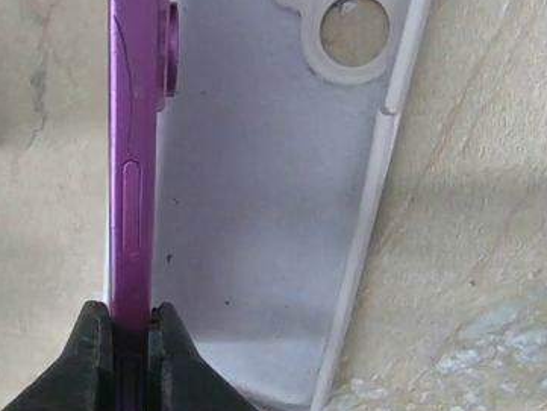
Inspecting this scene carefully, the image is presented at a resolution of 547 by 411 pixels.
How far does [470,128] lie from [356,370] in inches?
2.96

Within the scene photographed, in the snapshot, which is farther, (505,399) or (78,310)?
(78,310)

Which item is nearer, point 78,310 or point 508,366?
point 508,366

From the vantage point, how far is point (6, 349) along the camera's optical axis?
249mm

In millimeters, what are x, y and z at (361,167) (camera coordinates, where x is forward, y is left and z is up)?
(178, -21, 9)

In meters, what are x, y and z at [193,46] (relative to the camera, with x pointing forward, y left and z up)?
(0.183, 0.023, 0.044)

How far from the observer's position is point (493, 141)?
16.6 cm

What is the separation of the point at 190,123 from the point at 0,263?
0.331 feet

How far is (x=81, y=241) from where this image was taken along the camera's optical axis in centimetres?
21.8

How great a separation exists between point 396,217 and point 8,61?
0.425ft

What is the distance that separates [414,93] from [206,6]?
2.27 inches

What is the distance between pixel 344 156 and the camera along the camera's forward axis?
17.9 centimetres

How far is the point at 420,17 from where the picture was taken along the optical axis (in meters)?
0.163

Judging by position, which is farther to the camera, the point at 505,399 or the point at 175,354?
the point at 505,399

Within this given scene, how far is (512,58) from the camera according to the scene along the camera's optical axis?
6.26 inches

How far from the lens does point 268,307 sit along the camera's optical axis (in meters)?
0.200

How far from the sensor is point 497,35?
0.159 m

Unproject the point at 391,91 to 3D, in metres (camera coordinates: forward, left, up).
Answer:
(0.170, -0.027, 0.027)

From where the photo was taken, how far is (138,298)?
0.118m

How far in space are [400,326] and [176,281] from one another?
0.226 ft

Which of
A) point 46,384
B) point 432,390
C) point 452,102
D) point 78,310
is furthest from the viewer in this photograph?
point 78,310

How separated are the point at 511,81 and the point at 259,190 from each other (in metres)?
0.067

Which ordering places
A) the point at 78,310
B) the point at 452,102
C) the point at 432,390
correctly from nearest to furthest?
the point at 452,102
the point at 432,390
the point at 78,310
